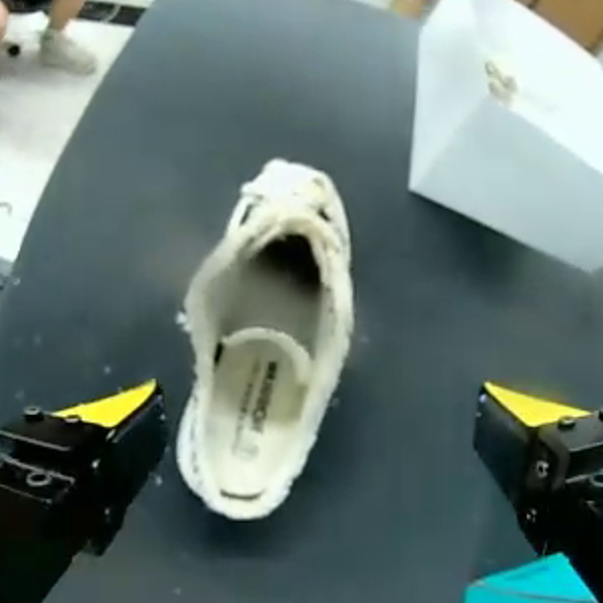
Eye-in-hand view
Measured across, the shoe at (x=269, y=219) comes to 3.6 inches.
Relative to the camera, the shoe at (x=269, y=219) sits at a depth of 10.4 inches.
